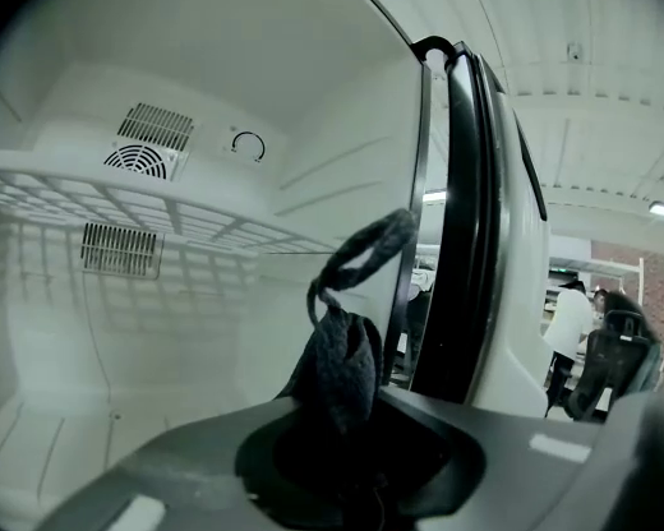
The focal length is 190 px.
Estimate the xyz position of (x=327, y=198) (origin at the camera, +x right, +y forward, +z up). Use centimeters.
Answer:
(-0.4, 16.8, 5.9)

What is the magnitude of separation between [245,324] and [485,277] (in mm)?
274

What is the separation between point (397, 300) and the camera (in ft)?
0.376

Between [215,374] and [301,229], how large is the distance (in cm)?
22.8

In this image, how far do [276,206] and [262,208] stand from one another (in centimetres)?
2.8

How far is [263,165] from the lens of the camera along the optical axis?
0.258m

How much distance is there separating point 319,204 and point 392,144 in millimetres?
79

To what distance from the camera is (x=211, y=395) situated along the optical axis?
211 mm

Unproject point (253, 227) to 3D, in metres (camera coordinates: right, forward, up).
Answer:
(-0.106, 0.254, 0.052)

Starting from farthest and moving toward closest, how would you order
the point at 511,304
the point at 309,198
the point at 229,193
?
the point at 229,193, the point at 309,198, the point at 511,304

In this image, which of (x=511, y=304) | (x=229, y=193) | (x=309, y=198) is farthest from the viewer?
(x=229, y=193)

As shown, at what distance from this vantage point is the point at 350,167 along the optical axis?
15.4 cm

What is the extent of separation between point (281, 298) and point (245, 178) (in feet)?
0.563

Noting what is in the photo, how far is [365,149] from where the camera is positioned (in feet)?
0.479

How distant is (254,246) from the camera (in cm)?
25.8

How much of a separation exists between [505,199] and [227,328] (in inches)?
12.45

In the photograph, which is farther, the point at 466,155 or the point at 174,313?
the point at 174,313

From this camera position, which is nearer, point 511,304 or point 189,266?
point 511,304

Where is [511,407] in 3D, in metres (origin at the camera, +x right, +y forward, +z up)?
(0.113, 0.071, -0.087)

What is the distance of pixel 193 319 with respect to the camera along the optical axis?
0.694ft

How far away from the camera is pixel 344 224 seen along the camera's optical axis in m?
0.146

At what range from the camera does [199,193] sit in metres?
0.208

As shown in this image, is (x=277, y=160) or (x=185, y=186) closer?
(x=185, y=186)
